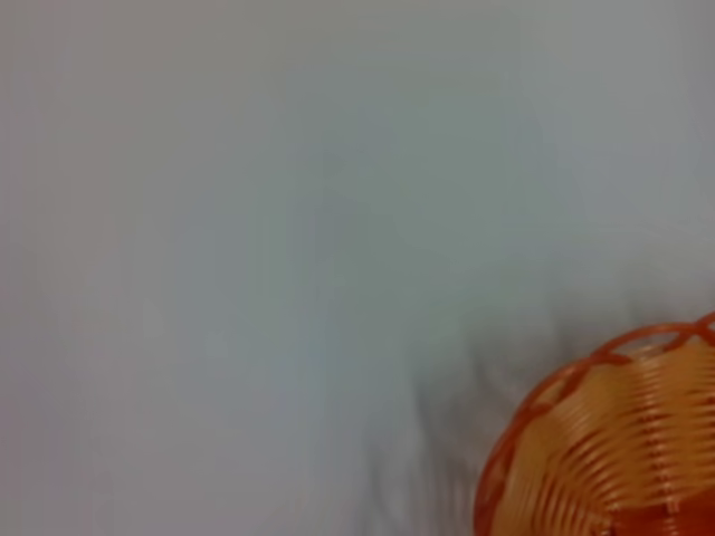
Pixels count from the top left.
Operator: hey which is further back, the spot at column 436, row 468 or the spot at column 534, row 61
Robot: The spot at column 534, row 61
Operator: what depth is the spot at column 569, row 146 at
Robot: About 252 millimetres
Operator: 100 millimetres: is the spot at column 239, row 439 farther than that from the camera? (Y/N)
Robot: Y
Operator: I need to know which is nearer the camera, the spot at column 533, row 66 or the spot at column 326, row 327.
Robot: The spot at column 326, row 327
